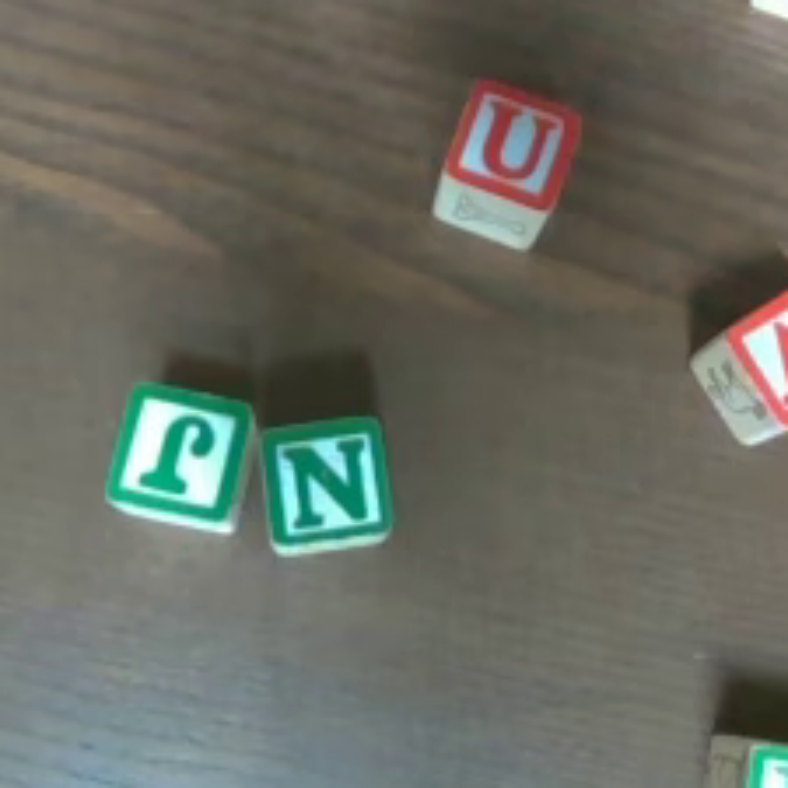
[request] If you read the photo like a line of English text, does the green-faced cube at 183,436 come after or before the middle?
[reply] before
[request] Right or left: which direction should I push the green-faced cube at 183,436 to widen its gap from the photo's centre line?
[reply] left
